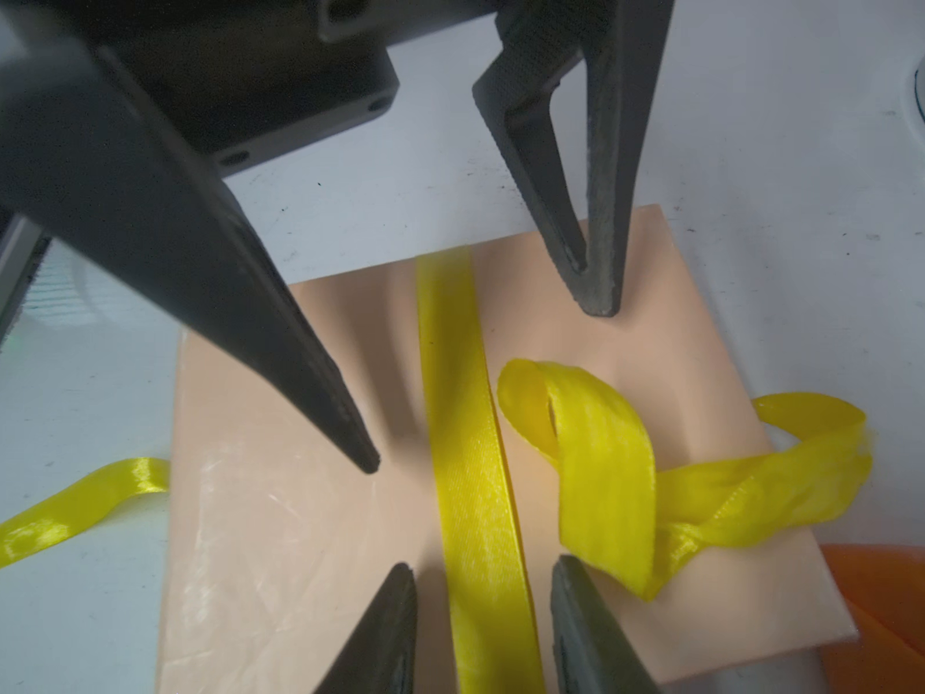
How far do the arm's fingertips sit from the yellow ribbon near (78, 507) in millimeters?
184 mm

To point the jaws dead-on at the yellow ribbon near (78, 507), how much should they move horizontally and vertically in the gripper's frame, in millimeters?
167 mm left / 46 mm down

